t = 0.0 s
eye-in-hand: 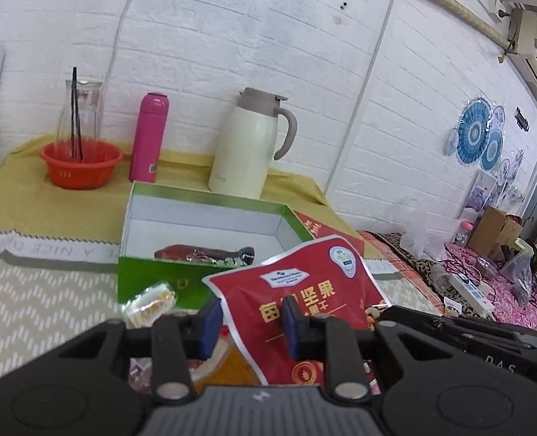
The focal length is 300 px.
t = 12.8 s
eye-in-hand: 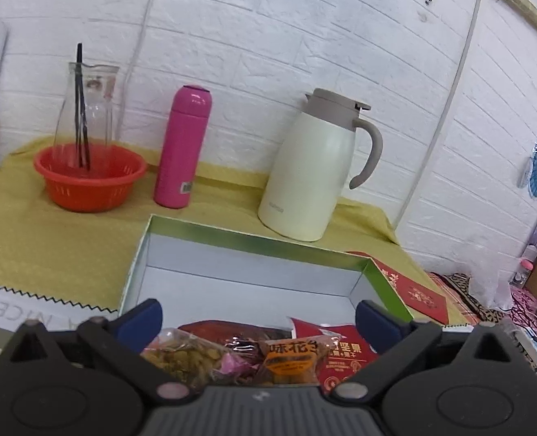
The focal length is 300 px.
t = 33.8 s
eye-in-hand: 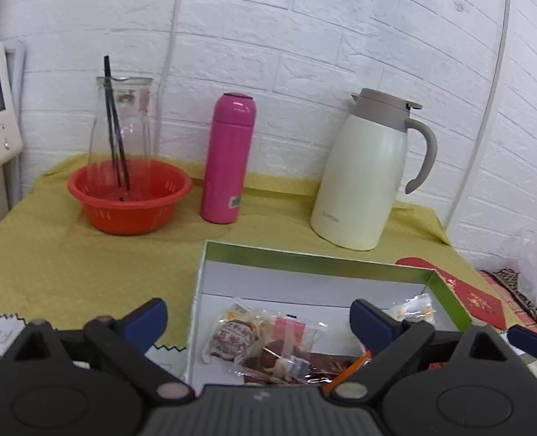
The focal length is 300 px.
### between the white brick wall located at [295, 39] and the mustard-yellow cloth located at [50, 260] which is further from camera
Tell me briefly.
The white brick wall lies farther out.

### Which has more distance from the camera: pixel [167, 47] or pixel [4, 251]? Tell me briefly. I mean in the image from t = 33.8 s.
Pixel [167, 47] is the farther one.

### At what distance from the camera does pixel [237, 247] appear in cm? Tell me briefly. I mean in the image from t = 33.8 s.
The depth is 29.1 cm.

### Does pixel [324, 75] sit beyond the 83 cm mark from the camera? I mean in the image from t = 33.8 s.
No.

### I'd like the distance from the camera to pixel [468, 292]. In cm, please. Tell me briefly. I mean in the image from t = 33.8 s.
I'd estimate 42.8 cm.

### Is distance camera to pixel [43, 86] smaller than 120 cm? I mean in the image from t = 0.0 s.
Yes.

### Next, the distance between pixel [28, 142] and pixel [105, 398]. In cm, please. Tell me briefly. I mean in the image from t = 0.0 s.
approx 76.0 cm

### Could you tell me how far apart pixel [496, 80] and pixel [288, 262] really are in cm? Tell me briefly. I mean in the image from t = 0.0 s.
Around 146.8 cm.

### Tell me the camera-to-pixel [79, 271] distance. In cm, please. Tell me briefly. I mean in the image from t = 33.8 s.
Depth: 29.4 cm.

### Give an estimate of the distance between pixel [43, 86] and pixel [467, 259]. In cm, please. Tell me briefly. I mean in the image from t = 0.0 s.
Just about 163.8 cm.

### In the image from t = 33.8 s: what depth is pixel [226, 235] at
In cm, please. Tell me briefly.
44.8 cm, roughly.

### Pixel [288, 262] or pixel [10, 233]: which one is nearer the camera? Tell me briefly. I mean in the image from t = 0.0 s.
That would be pixel [288, 262].

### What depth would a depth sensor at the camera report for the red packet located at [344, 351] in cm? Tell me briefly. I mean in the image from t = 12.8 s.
It's roughly 26.1 cm from the lens.

